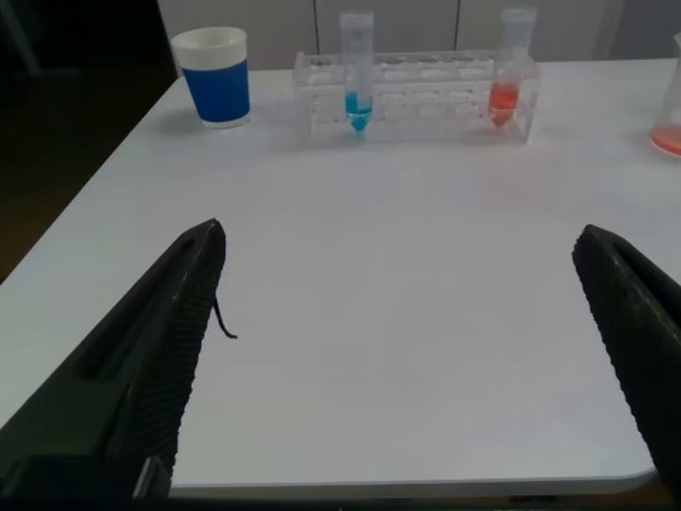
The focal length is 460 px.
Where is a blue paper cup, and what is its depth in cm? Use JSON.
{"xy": [209, 48], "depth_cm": 45.6}
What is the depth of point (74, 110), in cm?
253.8
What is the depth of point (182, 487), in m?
0.220
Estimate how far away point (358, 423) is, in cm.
24.2
